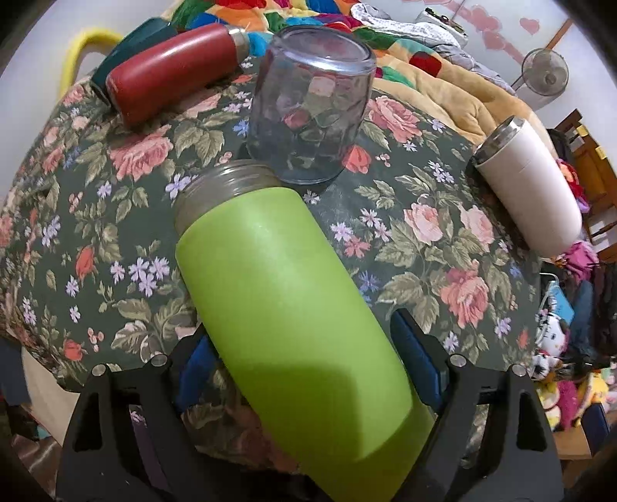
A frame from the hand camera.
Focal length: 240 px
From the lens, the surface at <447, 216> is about 0.170 m away.
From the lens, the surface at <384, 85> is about 0.334 m away.
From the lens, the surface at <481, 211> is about 0.184 m away.
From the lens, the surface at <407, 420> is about 0.065 m away.
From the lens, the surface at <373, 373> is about 0.070 m away.
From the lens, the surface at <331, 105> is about 0.097 m away.
